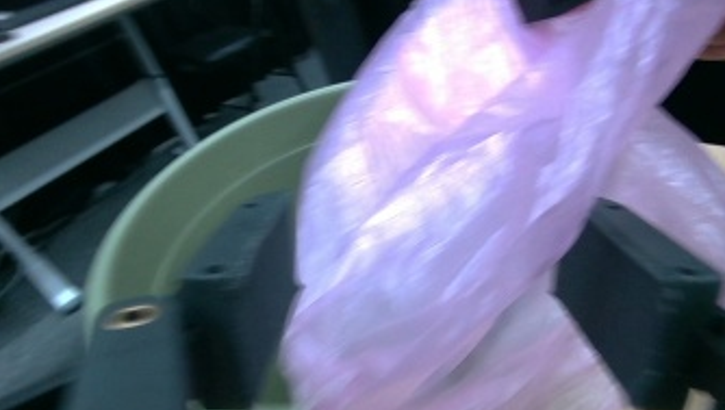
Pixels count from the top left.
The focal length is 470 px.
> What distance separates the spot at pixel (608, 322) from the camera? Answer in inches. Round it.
Roughly 3 inches from the viewpoint.
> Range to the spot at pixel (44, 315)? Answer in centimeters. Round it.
154 centimeters, roughly.
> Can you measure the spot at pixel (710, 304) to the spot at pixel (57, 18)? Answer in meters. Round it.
The distance is about 1.74 meters.
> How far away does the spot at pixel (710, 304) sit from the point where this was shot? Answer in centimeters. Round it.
7 centimeters, roughly.
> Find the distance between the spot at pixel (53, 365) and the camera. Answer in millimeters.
Somewhere near 1367 millimeters.
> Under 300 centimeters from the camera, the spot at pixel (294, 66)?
yes
